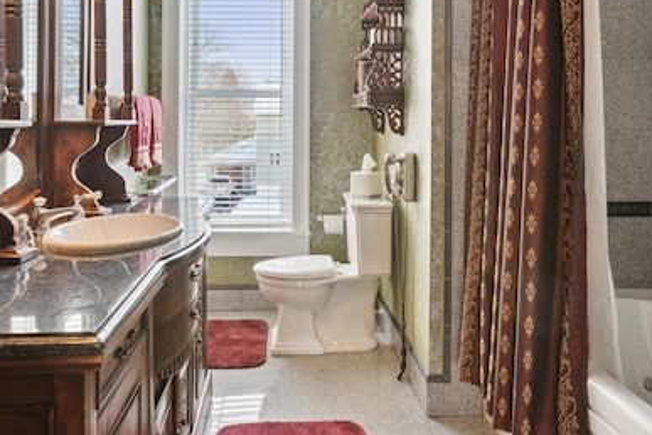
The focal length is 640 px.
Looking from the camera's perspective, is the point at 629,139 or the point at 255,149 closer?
the point at 629,139

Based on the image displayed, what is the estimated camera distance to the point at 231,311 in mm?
4262

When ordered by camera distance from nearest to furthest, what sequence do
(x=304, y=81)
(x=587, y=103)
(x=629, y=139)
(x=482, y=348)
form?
(x=587, y=103)
(x=482, y=348)
(x=629, y=139)
(x=304, y=81)

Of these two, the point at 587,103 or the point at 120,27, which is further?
the point at 120,27

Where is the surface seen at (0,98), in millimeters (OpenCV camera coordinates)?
(-932, -340, 1760)

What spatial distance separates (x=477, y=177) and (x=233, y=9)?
230cm

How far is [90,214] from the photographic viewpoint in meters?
2.13

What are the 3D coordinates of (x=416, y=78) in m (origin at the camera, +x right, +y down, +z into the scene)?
(0.43, -0.67, 3.07)

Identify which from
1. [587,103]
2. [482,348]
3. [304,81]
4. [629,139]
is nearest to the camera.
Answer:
[587,103]

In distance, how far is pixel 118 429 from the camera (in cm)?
130

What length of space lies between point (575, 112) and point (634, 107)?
1091 millimetres

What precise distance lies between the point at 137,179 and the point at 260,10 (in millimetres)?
1387

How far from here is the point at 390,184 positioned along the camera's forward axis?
335 centimetres

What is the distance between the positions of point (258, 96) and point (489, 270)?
89.0 inches

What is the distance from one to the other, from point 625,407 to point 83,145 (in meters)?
1.91

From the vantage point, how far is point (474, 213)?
8.34 ft

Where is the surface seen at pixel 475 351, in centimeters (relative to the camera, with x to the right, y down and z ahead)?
(57, 51, 255)

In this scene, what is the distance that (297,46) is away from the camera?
161 inches

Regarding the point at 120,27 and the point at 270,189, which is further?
the point at 270,189

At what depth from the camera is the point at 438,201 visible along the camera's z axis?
2796 mm

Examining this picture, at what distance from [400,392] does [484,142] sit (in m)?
1.29

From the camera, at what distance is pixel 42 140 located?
87.4 inches

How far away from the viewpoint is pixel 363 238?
3457mm
